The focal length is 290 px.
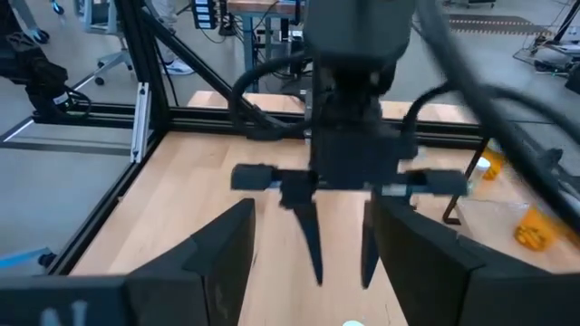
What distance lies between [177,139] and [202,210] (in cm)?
21.6

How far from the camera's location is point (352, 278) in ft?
1.23

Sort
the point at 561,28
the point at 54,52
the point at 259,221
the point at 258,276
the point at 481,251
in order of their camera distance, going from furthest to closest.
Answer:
the point at 561,28 → the point at 54,52 → the point at 259,221 → the point at 258,276 → the point at 481,251

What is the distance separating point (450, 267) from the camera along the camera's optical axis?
65 millimetres

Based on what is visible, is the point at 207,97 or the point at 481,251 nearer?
the point at 481,251

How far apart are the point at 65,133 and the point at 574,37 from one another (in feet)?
16.95

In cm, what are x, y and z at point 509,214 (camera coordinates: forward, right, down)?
(40.3, 30.6, 7.8)

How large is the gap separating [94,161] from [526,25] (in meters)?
4.69

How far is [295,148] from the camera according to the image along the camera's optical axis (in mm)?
588

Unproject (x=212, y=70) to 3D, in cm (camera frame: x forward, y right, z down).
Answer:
(53.8, -14.2, -16.2)

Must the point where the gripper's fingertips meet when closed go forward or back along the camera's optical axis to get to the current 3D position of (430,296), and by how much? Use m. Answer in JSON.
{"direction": "back", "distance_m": 0.037}

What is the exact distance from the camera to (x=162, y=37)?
515mm

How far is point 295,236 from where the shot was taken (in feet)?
1.39

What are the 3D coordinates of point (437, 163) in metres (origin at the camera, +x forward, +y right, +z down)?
(0.558, 0.282, 0.010)

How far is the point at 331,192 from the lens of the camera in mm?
496

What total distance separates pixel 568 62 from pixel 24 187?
4.67 metres

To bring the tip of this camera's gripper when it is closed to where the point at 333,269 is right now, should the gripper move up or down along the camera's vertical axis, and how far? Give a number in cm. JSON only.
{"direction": "down", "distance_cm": 12.8}

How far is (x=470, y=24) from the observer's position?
3475mm

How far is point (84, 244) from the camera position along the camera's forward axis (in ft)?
1.33

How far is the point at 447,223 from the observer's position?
1.466 ft

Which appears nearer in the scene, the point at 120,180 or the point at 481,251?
the point at 481,251

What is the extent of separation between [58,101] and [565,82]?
3705 millimetres

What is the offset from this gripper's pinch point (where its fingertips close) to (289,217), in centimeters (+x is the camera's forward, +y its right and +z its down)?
(34.3, -1.1, 7.3)

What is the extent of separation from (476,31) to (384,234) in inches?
166.78

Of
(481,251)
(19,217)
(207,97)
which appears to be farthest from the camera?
(19,217)

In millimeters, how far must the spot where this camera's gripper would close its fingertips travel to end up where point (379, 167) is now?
84

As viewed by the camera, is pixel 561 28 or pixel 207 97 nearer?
pixel 207 97
